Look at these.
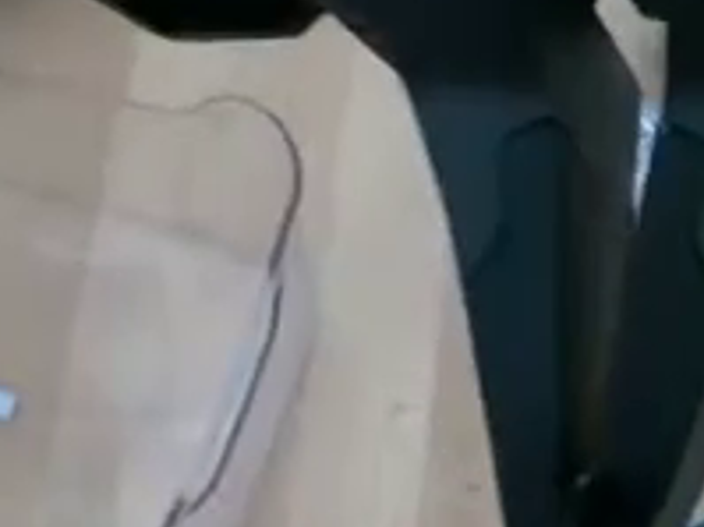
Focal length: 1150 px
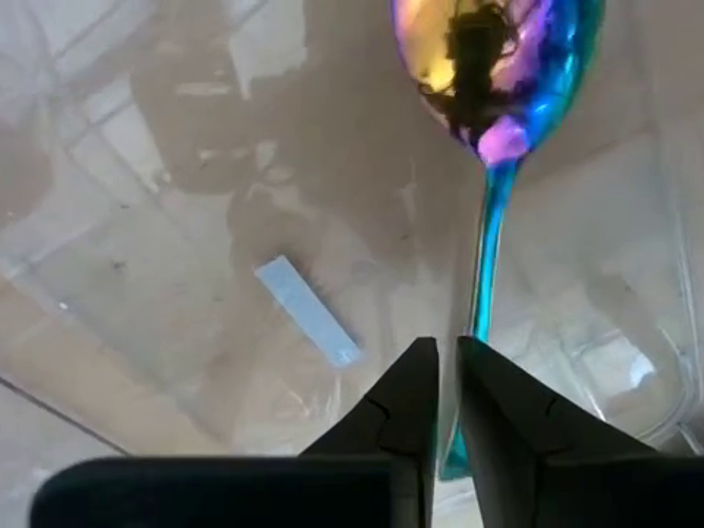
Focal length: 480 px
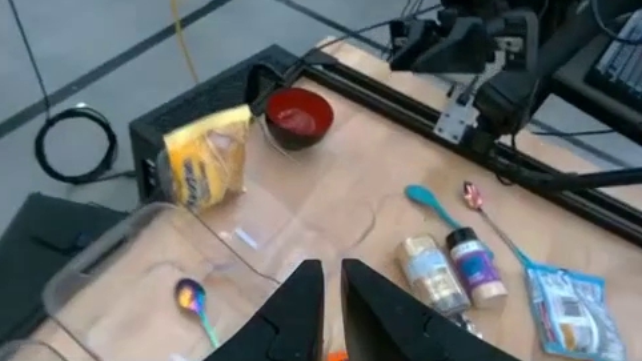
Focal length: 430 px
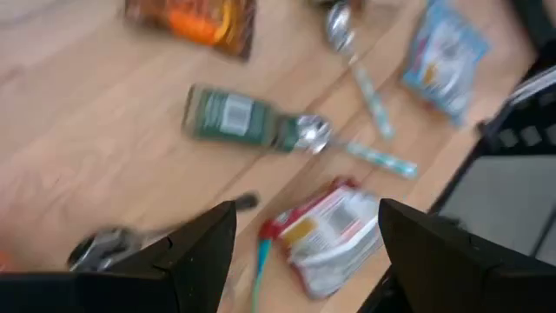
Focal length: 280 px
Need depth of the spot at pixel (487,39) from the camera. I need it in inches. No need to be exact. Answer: Approximately 18 in.
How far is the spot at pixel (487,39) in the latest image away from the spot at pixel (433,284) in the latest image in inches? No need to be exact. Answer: About 22 in.
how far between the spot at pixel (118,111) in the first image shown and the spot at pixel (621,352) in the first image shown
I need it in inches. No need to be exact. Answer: Roughly 15 in in a straight line.
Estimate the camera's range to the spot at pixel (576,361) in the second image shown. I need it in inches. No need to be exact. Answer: About 5 in from the camera.
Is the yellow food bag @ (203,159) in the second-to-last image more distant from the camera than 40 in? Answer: nope
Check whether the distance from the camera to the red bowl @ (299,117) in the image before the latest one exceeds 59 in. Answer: nope
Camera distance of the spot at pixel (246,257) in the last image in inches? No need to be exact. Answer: Roughly 12 in.
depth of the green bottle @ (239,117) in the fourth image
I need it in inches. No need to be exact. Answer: Maybe 10 in.
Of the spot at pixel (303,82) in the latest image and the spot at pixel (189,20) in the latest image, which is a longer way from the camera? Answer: I think the spot at pixel (303,82) in the latest image.
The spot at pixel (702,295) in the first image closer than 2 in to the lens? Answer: nope
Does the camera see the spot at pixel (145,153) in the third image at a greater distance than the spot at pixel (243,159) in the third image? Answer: yep
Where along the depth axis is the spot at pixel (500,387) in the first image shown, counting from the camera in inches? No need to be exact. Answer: Depth: 5 in.
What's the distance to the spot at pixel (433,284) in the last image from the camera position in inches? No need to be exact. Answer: It's 3 in away.
